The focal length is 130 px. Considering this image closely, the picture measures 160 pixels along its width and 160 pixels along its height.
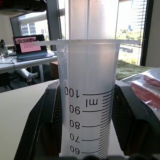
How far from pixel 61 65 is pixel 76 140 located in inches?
1.88

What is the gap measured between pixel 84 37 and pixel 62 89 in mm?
33

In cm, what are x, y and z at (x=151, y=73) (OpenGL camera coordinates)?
(19.8, 1.9, -38.0)

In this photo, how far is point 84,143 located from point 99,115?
0.022 meters

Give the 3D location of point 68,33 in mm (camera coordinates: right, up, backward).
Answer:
(-7, 26, -74)

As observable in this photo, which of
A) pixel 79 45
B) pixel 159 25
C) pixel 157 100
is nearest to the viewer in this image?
pixel 79 45

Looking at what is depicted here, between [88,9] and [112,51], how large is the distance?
0.080 ft

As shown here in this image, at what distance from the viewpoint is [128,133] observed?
0.213 feet

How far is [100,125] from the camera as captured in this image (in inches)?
3.18

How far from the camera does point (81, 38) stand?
7.3 cm

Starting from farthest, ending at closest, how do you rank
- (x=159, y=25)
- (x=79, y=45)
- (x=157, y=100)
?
(x=159, y=25) → (x=157, y=100) → (x=79, y=45)

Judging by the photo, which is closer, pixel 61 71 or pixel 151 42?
pixel 61 71

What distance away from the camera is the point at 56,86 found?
0.083m

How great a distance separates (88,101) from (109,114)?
1.9 centimetres

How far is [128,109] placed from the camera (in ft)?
0.212

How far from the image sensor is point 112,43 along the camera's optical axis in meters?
0.070

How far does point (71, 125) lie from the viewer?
0.082 meters

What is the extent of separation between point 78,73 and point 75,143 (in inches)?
1.83

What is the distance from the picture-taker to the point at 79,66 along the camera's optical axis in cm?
6.9

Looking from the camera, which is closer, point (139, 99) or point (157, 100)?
point (139, 99)

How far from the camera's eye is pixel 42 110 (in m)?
0.064

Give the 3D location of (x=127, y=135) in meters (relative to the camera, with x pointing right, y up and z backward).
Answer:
(0.023, -0.027, -0.066)

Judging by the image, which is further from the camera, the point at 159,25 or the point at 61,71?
the point at 159,25
